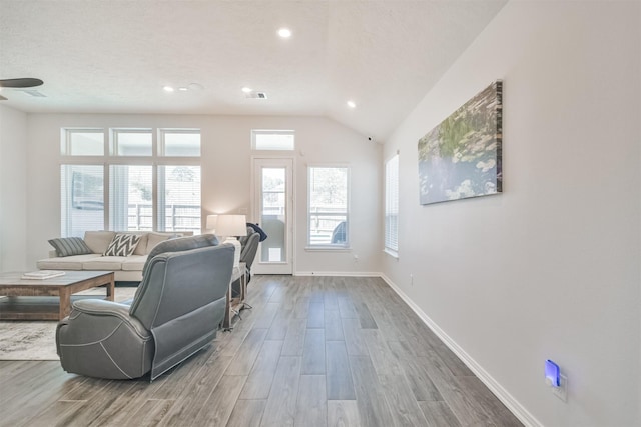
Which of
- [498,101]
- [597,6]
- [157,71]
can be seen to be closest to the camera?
[597,6]

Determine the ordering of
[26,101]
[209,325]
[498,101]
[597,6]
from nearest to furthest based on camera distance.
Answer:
[597,6], [498,101], [209,325], [26,101]

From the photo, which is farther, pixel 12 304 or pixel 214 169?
pixel 214 169

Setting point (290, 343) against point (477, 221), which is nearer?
point (477, 221)

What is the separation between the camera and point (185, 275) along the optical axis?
2033mm

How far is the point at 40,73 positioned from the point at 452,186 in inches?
214

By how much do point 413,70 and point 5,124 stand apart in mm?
6961

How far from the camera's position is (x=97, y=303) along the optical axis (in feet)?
6.57

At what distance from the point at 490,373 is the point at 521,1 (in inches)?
93.0

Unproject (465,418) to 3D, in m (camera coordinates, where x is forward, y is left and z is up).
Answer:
(1.66, -0.83, -1.18)

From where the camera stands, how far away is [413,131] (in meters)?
3.75

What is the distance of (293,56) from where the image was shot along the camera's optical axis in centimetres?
349

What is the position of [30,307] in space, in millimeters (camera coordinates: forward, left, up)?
(3268, 3287, -1067)

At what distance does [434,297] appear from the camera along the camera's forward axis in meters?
2.97

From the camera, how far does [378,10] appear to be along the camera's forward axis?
238cm

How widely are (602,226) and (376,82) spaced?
2.92 m

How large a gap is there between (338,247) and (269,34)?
12.1 ft

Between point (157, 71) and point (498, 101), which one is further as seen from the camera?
point (157, 71)

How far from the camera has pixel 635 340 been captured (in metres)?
1.06

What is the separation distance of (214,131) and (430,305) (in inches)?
190

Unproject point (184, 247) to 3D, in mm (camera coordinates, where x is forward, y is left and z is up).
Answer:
(2123, 1000, -251)

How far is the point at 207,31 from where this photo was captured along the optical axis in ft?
9.79

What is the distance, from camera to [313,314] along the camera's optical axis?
341cm
